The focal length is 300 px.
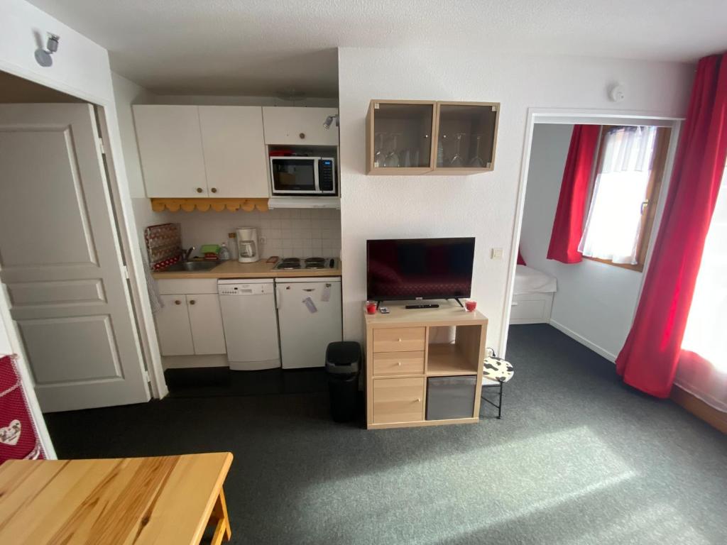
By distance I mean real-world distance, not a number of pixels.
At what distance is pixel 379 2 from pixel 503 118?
110 cm

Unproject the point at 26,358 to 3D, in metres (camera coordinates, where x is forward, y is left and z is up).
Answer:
(2.11, 2.39, -0.61)

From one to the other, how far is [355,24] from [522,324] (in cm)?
348

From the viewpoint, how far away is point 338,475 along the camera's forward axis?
1.72 meters

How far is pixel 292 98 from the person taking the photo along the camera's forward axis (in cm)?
278

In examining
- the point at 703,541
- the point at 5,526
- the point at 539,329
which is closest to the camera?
the point at 5,526

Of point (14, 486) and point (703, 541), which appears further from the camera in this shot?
point (703, 541)

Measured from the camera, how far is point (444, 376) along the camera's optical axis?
2.01 meters

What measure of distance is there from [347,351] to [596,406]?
76.8 inches

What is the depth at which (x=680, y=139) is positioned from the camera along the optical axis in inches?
85.0

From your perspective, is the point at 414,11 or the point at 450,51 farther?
the point at 450,51

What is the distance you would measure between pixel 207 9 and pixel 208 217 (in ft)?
5.99

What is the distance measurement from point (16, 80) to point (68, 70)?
0.34 meters

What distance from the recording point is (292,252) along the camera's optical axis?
3102mm

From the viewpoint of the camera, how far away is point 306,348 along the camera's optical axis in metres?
2.70

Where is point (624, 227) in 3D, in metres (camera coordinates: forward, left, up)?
(2.71, -2.39, 0.41)

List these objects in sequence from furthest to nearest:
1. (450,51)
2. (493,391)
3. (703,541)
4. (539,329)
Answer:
(539,329)
(493,391)
(450,51)
(703,541)

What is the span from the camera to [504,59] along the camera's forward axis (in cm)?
197

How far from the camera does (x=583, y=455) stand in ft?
6.03

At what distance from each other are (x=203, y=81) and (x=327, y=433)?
294 cm

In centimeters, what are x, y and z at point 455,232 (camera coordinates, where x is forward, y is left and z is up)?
(221, -69, 30)

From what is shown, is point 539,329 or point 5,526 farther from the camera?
point 539,329

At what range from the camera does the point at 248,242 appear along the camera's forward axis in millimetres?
2865
